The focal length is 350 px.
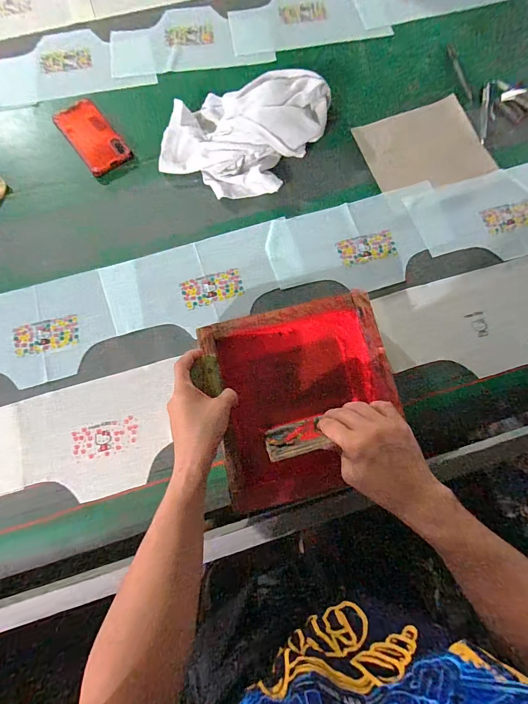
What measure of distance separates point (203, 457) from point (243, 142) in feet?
1.71

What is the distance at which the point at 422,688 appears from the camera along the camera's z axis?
0.902 ft

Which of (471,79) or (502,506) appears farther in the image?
(502,506)

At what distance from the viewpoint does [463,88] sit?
66.9 centimetres

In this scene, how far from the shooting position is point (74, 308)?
0.57m

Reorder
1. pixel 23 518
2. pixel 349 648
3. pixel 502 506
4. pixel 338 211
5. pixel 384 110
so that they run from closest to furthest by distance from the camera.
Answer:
pixel 349 648
pixel 23 518
pixel 338 211
pixel 384 110
pixel 502 506

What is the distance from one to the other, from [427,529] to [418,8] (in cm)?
96.1

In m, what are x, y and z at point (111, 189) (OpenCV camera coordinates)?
(-0.277, -0.296, 0.640)

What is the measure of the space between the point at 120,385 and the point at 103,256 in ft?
0.88

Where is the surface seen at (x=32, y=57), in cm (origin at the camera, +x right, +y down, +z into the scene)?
(-45.7, -58.0, 69.3)

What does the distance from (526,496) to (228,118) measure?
1.58 metres

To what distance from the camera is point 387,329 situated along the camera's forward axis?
1.885ft

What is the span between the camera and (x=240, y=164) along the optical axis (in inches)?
24.39

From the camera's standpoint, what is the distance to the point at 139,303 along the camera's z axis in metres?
0.57

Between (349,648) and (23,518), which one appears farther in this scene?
(23,518)

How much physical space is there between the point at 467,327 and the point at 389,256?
0.17 meters

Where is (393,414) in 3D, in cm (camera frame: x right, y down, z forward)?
(15.1, 7.3, 40.9)

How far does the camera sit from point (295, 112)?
0.59 metres

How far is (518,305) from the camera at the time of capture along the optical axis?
58.0 cm

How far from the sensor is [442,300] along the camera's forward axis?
1.896 feet

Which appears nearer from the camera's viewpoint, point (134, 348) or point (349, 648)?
point (349, 648)

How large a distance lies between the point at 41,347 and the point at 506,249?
785 millimetres

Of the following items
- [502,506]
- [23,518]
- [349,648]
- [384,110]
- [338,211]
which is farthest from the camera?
[502,506]
